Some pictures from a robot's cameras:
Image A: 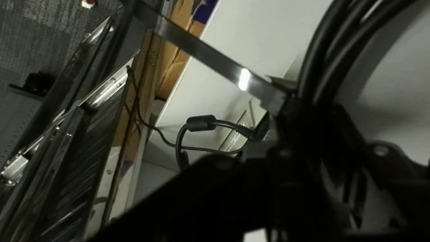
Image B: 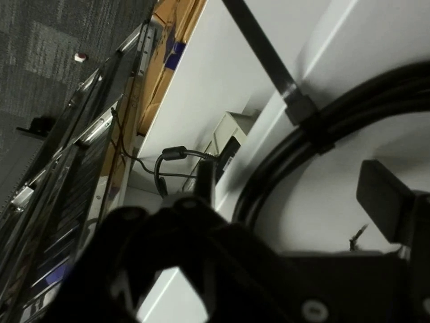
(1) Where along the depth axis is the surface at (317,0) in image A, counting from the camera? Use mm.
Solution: 465 mm
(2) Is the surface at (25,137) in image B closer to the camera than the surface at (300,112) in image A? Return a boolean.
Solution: false
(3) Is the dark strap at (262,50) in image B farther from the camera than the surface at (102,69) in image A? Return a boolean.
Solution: false
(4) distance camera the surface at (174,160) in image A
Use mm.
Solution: 562 mm
